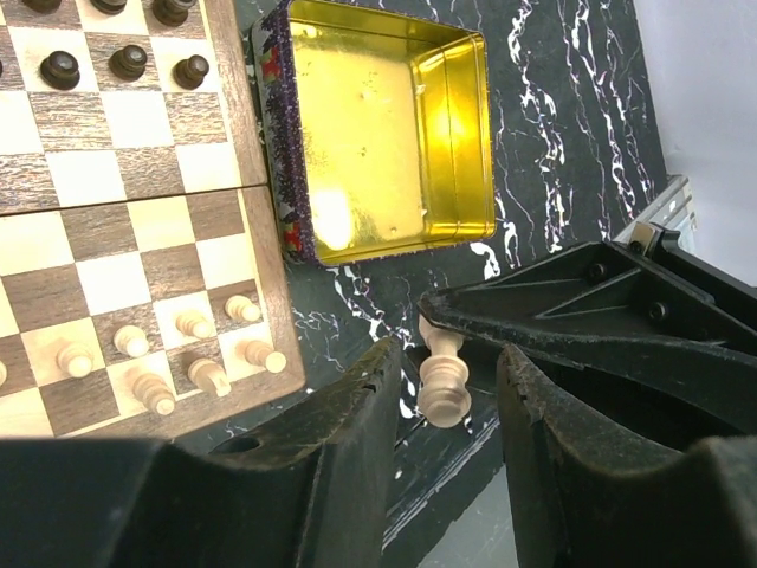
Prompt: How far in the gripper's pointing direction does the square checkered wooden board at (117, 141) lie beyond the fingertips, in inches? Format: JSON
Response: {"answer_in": 6.1}

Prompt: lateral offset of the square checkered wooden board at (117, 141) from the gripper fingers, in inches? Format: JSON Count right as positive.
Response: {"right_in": -7.1}

